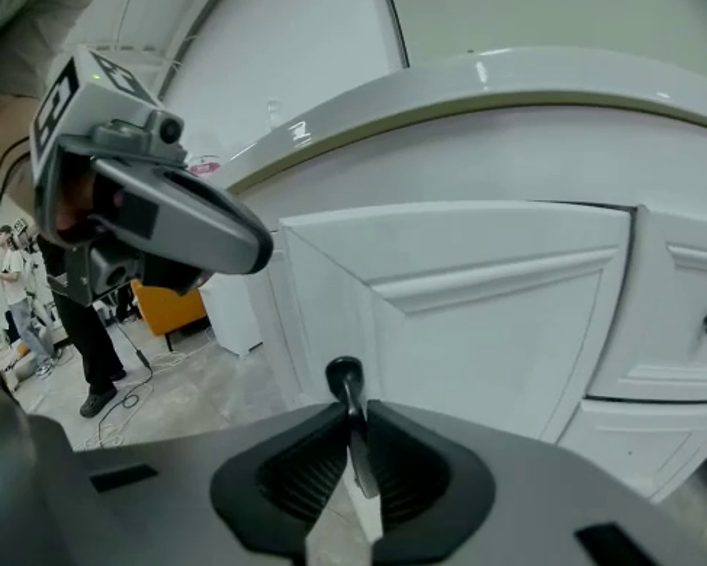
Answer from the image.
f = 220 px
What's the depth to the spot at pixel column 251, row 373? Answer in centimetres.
101.2
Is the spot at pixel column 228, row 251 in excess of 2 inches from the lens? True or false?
True.
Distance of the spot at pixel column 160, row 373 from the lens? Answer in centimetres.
108.5
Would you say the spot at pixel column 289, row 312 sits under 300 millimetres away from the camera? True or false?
False.
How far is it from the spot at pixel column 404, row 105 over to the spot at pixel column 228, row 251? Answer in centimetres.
22.1
